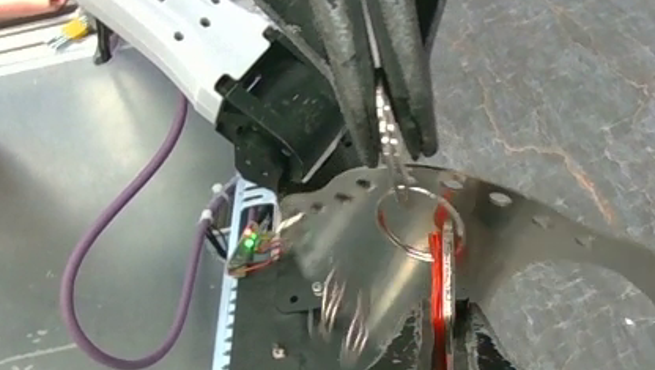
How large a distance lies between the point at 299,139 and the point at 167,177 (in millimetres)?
232

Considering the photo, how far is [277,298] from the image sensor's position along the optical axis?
508 mm

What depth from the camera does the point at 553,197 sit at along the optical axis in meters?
0.489

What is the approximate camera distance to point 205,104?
449 millimetres

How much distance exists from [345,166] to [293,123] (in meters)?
0.101

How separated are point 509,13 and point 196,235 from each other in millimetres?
343

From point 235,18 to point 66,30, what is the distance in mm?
445

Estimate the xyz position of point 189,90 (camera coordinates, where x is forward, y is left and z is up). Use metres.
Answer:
(0.448, 0.082, 0.057)

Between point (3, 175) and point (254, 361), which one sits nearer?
point (254, 361)

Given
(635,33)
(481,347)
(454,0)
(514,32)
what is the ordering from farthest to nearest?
(454,0) > (514,32) > (635,33) > (481,347)

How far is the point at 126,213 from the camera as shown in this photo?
2.045 feet

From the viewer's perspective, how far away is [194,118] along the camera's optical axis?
670 mm

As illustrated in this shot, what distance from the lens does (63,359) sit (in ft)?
1.790

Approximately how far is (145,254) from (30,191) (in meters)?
0.161

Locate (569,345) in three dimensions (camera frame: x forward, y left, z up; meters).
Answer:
(0.417, -0.156, -0.104)

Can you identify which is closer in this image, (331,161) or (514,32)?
(331,161)

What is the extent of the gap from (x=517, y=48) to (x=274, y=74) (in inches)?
10.13

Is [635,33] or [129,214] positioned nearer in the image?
[635,33]

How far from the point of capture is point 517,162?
52.0 cm

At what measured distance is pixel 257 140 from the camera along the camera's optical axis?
17.32 inches

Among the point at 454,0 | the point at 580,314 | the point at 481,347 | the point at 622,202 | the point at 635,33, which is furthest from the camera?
the point at 454,0

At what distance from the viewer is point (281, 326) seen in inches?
19.49

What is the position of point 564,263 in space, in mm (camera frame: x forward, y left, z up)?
(454, -165, -55)
